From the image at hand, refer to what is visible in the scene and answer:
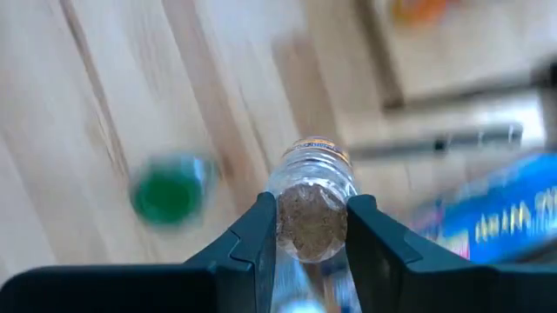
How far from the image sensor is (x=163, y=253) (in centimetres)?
28.6

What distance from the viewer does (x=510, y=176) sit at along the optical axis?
1.007ft

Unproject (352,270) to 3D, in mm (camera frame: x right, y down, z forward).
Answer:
(22, 36, 89)

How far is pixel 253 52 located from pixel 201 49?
0.052 metres

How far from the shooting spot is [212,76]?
28.0cm

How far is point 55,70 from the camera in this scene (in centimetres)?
26.0

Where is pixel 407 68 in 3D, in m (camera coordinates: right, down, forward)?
(0.137, -0.098, 0.308)

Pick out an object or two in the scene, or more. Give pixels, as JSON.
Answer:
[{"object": "clear spice jar", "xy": [311, 204]}]

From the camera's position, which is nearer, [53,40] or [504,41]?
[53,40]

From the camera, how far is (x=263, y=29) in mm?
284

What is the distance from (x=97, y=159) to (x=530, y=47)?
19.25 inches

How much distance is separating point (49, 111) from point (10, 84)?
0.038 m

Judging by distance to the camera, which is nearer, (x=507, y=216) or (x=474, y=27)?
(x=507, y=216)

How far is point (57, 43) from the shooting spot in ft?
0.848

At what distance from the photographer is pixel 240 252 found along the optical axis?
6.2 cm

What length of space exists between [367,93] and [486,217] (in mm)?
171

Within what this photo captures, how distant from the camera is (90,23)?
261 mm

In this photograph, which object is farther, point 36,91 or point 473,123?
point 473,123
